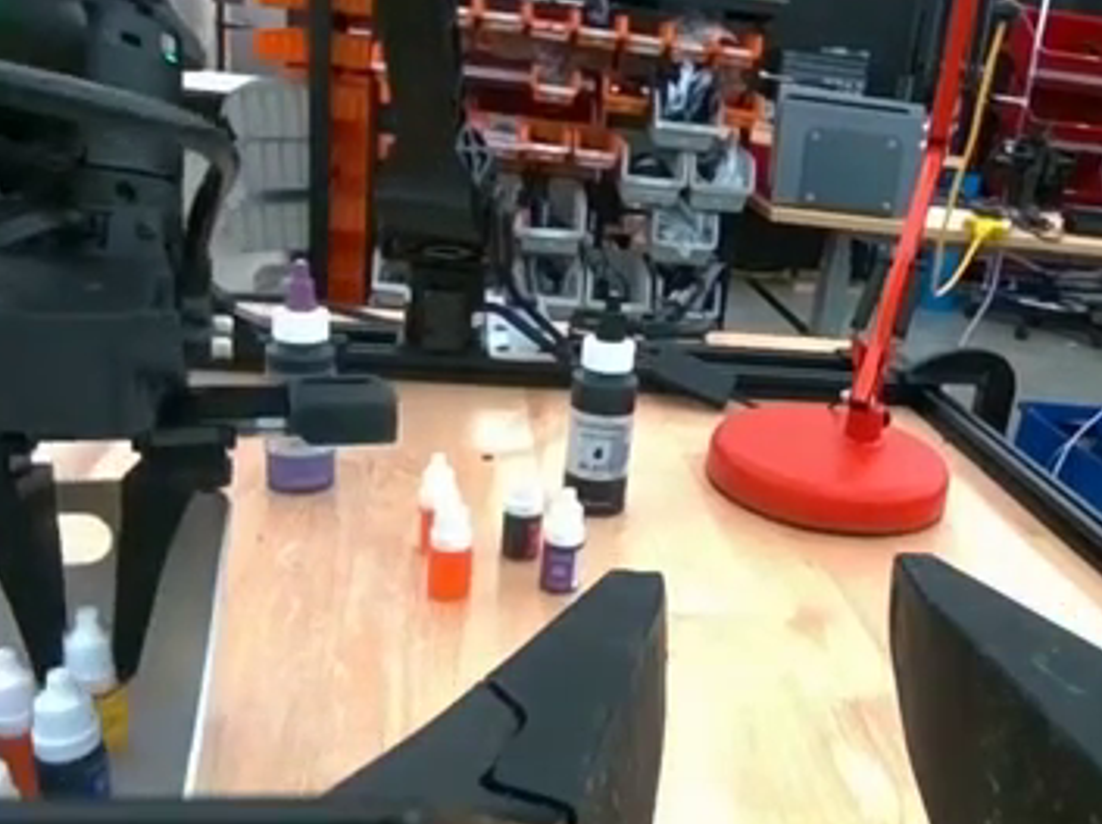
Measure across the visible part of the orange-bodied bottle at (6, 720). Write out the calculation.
Real size ~ 3.5 cm
Endpoints: (4, 647), (8, 766)
Apparent size = sqrt((8 - 4)**2 + (766 - 647)**2) = 119 px
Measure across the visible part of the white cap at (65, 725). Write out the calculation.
Real size ~ 2.5 cm
Endpoints: (65, 672), (65, 760)
Apparent size = 760 - 672 = 88 px
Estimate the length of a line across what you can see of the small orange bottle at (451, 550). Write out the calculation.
Real size ~ 4.5 cm
Endpoints: (451, 497), (451, 600)
Apparent size = 600 - 497 = 103 px
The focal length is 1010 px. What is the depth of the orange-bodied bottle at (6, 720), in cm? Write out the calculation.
Distance from the camera = focal length * real size / apparent size = 1010 * 3.5 / 119 = 29.7 cm
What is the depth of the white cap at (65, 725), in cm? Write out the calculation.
Distance from the camera = focal length * real size / apparent size = 1010 * 2.5 / 88 = 28.7 cm
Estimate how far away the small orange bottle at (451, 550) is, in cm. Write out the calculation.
Distance from the camera = focal length * real size / apparent size = 1010 * 4.5 / 103 = 44.1 cm
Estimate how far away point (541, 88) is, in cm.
237.6
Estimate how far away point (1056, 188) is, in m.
3.252
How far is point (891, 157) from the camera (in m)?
2.419
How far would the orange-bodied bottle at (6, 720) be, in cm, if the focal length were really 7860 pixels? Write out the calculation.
Distance from the camera = focal length * real size / apparent size = 7860 * 3.5 / 119 = 231.2 cm
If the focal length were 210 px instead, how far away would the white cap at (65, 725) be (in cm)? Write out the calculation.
Distance from the camera = focal length * real size / apparent size = 210 * 2.5 / 88 = 6.0 cm
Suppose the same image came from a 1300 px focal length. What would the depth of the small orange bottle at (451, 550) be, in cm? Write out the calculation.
Distance from the camera = focal length * real size / apparent size = 1300 * 4.5 / 103 = 56.8 cm
